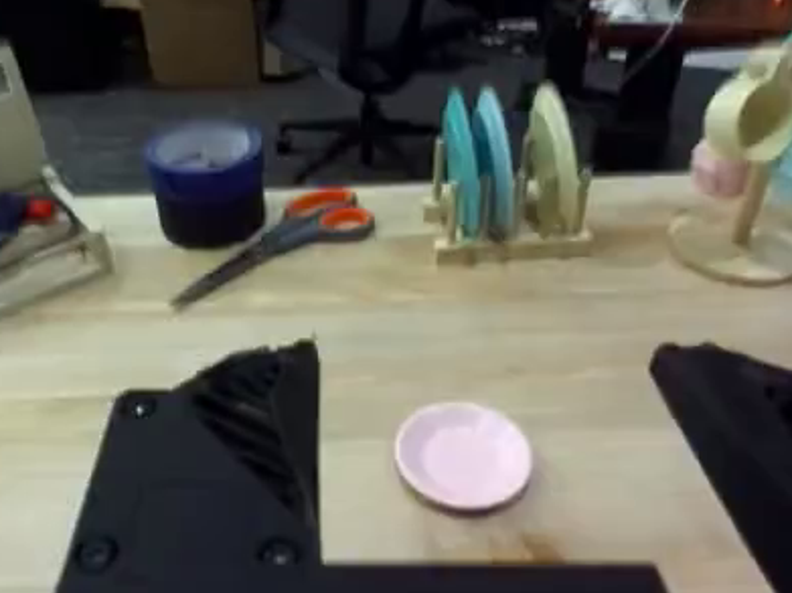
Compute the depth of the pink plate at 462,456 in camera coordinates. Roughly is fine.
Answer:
It's about 44 centimetres away.
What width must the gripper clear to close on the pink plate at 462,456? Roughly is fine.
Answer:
Something like 8 centimetres.
